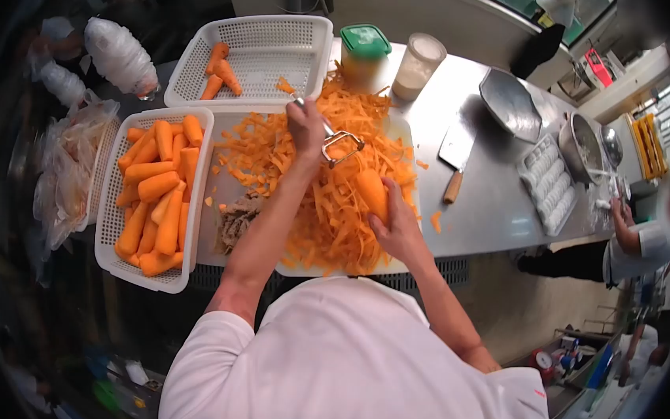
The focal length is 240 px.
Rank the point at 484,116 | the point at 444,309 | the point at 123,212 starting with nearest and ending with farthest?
the point at 444,309, the point at 123,212, the point at 484,116

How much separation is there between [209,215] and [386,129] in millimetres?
506

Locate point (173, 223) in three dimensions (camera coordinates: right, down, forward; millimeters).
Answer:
(-342, 31, 431)

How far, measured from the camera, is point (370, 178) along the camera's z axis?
38.7cm

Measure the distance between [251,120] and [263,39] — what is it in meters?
0.32

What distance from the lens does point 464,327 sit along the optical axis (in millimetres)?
334

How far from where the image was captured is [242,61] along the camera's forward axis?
25.81 inches

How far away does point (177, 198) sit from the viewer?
0.44 m

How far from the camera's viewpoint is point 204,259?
0.56 meters

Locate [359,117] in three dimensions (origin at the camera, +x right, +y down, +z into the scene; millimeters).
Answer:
(54, -198, 500)

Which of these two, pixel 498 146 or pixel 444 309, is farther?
pixel 498 146

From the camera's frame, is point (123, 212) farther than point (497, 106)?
No

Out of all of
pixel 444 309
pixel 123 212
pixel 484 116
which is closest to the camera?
pixel 444 309

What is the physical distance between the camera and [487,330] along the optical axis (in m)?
1.45

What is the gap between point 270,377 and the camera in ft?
0.56

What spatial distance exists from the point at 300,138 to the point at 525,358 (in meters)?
2.64

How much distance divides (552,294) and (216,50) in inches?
116.63

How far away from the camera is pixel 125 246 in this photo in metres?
0.45

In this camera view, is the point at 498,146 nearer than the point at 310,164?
No

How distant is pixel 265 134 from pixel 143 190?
33.9 centimetres

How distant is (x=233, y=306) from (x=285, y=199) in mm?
180

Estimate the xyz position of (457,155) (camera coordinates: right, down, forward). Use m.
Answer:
(0.353, -0.155, 0.626)

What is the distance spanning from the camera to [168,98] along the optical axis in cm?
49.2
